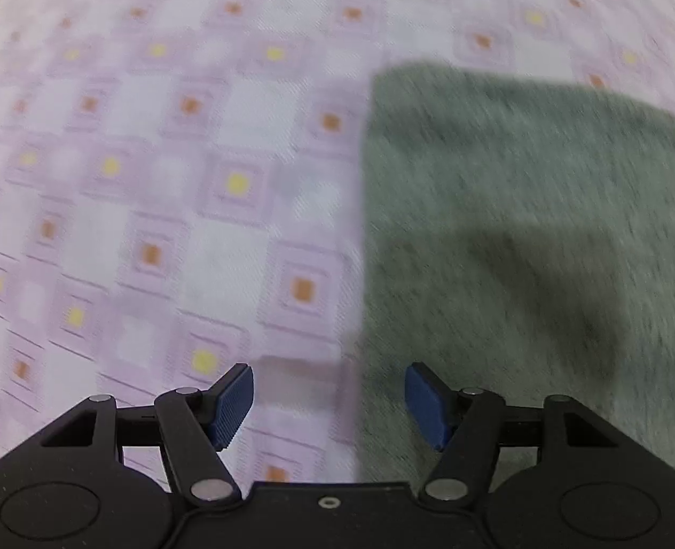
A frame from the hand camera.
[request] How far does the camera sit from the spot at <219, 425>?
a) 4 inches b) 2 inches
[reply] a
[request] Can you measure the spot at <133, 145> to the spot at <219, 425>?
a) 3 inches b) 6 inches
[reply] b
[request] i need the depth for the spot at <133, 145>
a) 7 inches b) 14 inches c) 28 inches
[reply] a
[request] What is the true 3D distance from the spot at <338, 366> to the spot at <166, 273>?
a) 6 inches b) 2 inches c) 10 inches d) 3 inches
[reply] d
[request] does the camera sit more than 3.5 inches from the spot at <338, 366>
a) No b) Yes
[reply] b
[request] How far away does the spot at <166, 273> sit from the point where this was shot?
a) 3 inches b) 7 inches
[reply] b
